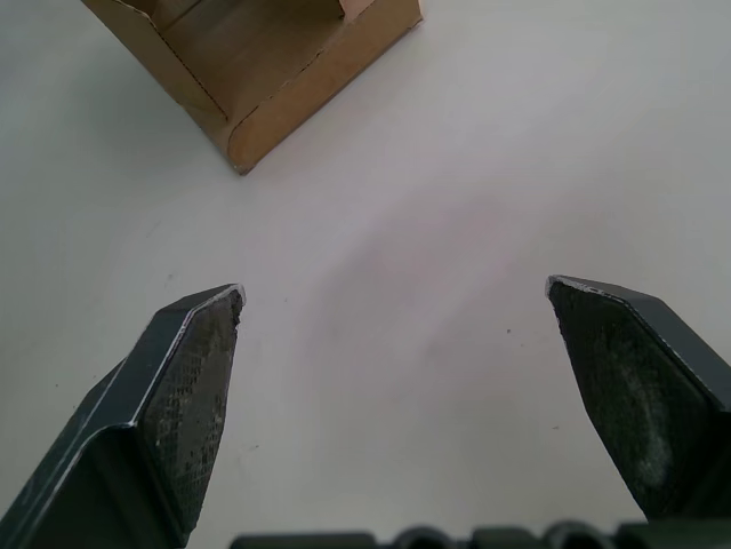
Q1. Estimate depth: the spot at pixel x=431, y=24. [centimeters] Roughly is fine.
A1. roughly 20 centimeters

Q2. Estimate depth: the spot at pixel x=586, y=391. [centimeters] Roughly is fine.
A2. roughly 9 centimeters

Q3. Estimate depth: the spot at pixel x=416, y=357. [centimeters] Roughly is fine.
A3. roughly 13 centimeters

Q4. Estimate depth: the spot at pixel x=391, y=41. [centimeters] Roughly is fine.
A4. roughly 19 centimeters

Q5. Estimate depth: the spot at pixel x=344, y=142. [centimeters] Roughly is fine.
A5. roughly 18 centimeters

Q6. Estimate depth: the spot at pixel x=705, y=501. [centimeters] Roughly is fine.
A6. roughly 6 centimeters

